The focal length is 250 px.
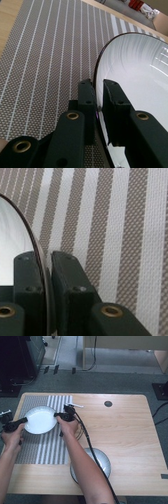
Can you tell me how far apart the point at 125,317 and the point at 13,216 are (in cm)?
10.7

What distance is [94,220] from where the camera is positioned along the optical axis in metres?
0.17

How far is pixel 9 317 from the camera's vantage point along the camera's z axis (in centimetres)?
6.6

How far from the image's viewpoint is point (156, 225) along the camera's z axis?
0.485 ft

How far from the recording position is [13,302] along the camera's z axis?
0.07 metres

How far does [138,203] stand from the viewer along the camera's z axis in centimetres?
15.8

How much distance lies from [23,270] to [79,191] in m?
0.11

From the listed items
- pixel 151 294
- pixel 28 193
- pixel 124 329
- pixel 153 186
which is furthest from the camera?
pixel 28 193

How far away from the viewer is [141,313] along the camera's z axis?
134 mm

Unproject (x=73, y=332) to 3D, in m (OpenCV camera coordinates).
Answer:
(-0.003, 0.026, 0.080)

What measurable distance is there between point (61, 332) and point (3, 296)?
0.075 feet

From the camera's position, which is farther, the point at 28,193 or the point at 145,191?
the point at 28,193

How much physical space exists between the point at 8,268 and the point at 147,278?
0.09 m

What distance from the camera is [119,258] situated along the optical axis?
0.15m

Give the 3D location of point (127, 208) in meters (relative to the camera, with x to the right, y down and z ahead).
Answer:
(0.025, -0.026, 0.161)

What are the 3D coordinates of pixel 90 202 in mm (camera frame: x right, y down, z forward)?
(4, -34, 178)

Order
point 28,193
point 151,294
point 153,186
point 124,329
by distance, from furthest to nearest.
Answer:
point 28,193
point 153,186
point 151,294
point 124,329

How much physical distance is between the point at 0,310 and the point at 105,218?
0.365 feet

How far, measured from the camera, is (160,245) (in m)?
0.14

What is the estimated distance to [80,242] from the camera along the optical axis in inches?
6.73

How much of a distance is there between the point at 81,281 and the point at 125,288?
63mm

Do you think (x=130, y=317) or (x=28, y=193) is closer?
(x=130, y=317)
